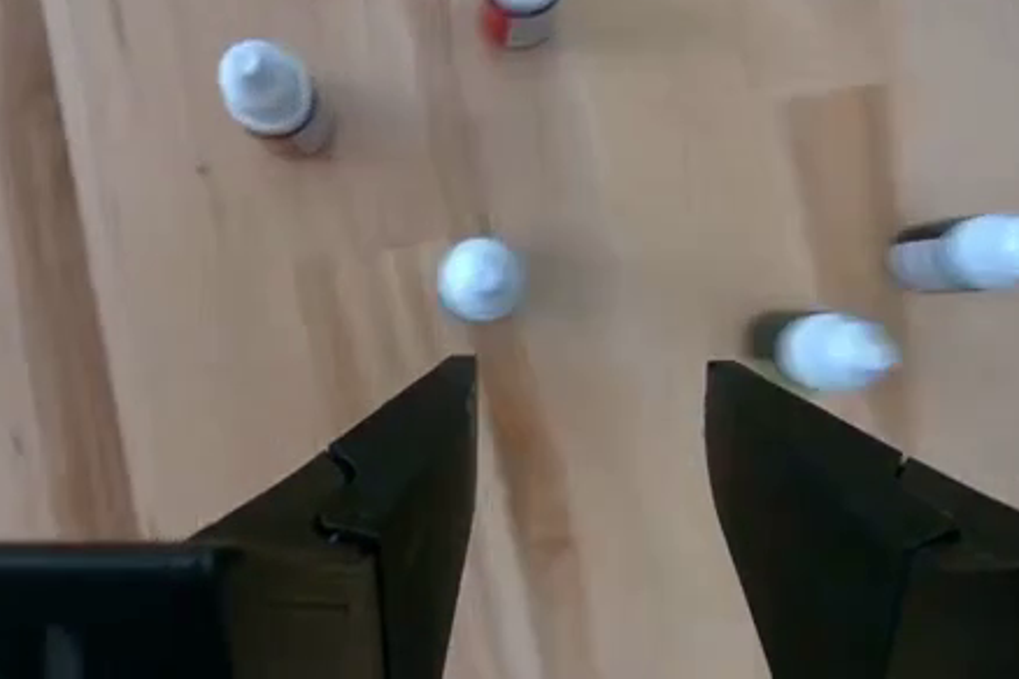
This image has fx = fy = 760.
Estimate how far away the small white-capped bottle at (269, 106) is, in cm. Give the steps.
Real size ≈ 1.8 cm
Edge pixels: (246, 130), (305, 71)
Apparent size = √((305 - 246)² + (130 - 71)²) = 83 px
Depth = focal length · real size / apparent size = 760 · 1.8 / 83 = 16.5 cm
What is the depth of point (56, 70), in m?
0.18
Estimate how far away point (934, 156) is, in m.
0.21
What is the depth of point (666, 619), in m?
0.19
